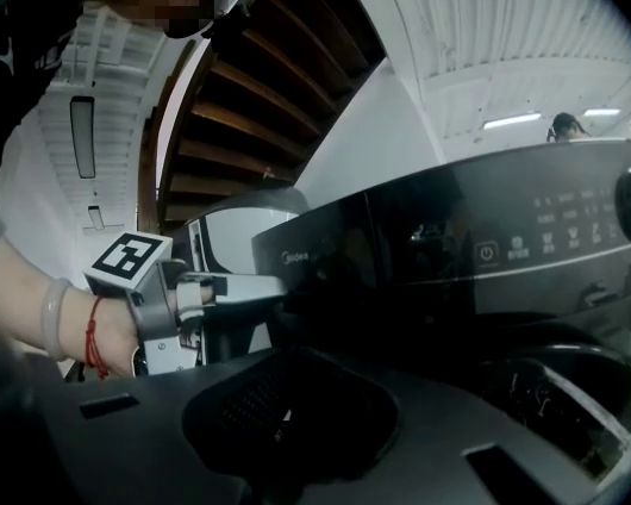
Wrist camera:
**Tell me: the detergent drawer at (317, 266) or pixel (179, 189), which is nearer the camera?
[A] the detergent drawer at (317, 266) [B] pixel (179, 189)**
[A]

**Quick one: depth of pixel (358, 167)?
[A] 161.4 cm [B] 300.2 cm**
[A]

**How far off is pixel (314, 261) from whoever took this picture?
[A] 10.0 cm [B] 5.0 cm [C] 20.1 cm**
[C]

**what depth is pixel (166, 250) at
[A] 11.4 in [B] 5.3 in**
[B]

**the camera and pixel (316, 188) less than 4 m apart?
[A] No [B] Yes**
[B]

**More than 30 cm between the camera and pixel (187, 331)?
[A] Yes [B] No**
[B]

